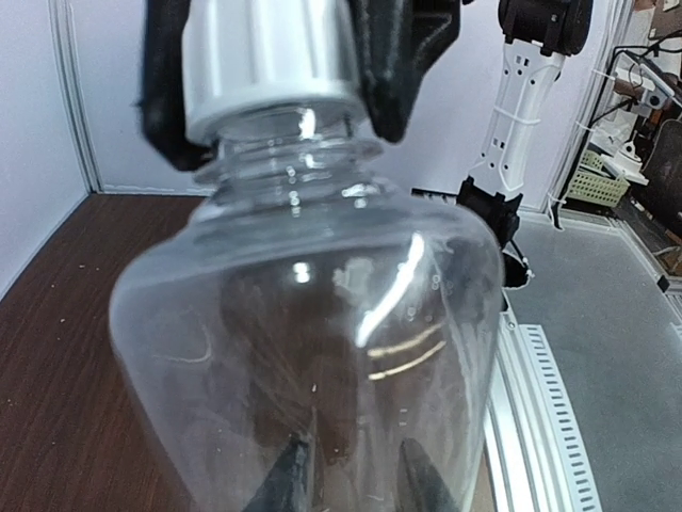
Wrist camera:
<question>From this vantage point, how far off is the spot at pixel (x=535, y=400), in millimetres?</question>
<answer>367 mm</answer>
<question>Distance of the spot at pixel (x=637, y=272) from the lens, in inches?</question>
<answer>23.1 in</answer>
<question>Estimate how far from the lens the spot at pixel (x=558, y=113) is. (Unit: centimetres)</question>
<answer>56.1 cm</answer>
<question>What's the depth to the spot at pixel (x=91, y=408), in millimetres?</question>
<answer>303 mm</answer>
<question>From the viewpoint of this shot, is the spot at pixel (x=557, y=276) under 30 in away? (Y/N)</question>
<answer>Y</answer>
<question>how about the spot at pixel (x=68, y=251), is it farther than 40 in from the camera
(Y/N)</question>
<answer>N</answer>
